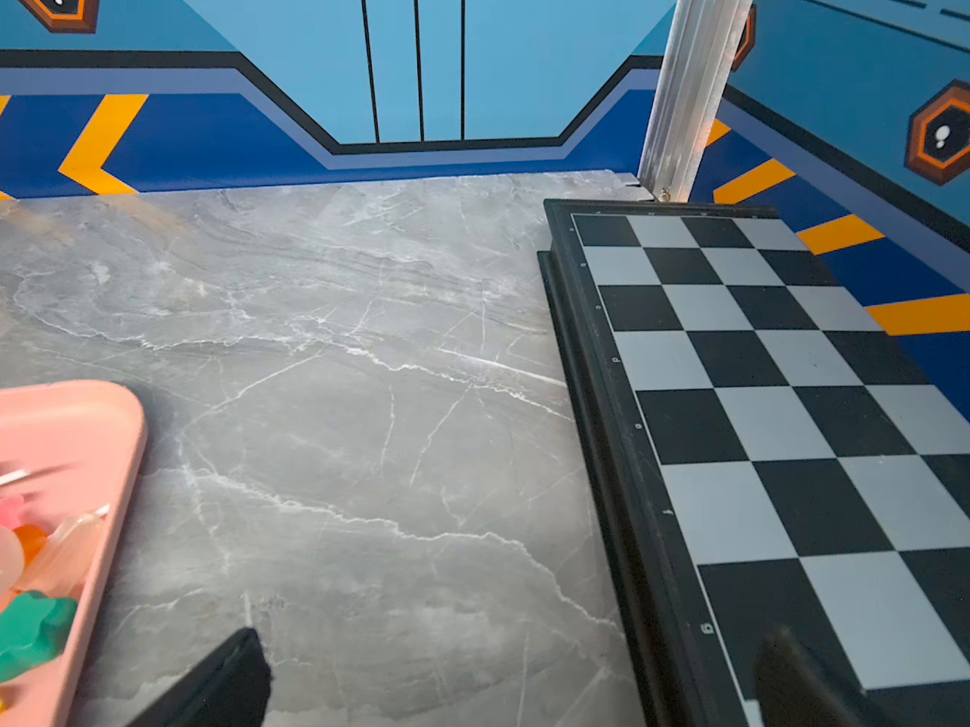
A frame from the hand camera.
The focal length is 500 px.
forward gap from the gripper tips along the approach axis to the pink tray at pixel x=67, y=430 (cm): 12
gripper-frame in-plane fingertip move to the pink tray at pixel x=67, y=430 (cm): 19 left, 3 down
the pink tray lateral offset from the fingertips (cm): 19 left
